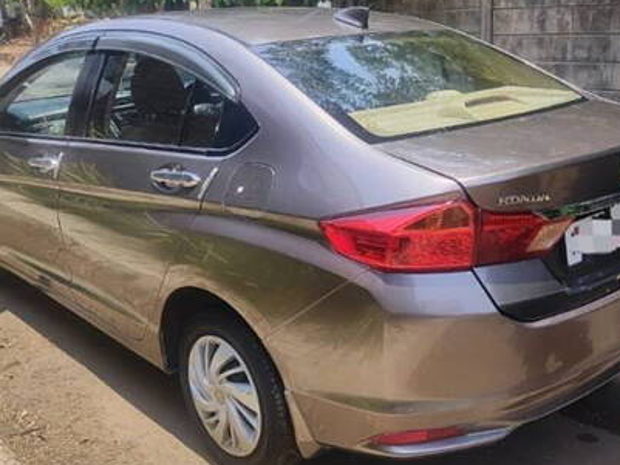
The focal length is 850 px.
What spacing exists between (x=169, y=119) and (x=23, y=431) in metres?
1.51

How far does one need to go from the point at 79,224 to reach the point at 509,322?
2.09 m

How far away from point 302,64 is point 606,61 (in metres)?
6.32

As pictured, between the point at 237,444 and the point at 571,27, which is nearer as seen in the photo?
the point at 237,444

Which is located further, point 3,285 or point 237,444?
point 3,285

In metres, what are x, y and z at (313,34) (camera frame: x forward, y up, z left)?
(3.49, 0.80, -0.01)

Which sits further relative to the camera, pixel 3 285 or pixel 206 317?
pixel 3 285

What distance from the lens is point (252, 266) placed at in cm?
280

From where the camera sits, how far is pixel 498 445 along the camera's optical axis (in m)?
3.37

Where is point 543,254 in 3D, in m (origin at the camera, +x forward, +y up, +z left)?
(2.59, -0.07, -0.71)

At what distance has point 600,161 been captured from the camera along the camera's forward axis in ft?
8.90

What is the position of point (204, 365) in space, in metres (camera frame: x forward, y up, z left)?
(3.21, -0.50, 0.40)

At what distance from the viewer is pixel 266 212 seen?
277 centimetres

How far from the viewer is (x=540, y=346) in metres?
2.58

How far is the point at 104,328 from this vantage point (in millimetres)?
3858

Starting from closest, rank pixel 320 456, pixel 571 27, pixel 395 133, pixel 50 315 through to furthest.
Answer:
1. pixel 395 133
2. pixel 320 456
3. pixel 50 315
4. pixel 571 27

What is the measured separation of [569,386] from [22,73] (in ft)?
10.6

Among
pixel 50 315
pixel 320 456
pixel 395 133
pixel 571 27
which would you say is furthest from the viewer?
pixel 571 27

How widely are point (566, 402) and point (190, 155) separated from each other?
5.20ft

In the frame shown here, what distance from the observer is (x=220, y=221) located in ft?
9.66

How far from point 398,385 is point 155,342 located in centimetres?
130

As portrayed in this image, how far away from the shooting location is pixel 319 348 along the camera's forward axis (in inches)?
104

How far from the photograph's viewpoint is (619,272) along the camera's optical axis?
2.85 metres
